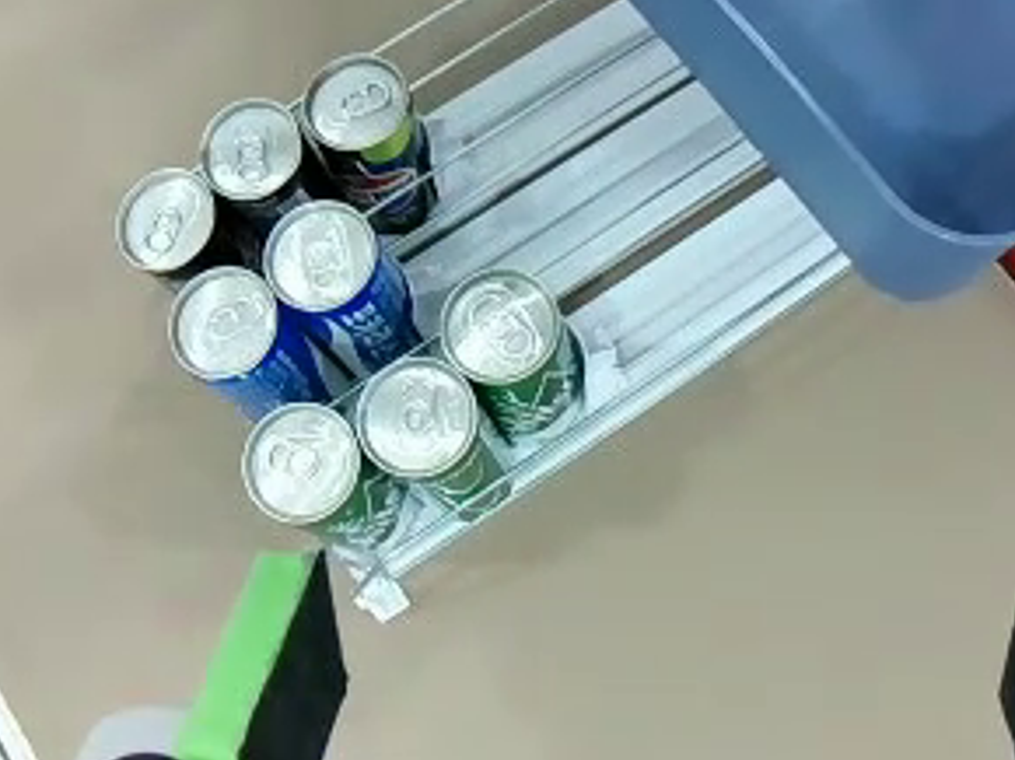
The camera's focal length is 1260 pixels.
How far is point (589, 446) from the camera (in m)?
0.65
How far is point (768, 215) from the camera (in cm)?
69.2
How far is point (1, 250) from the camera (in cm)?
70.2
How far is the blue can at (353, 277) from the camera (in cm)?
55.5
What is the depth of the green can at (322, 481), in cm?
53.2
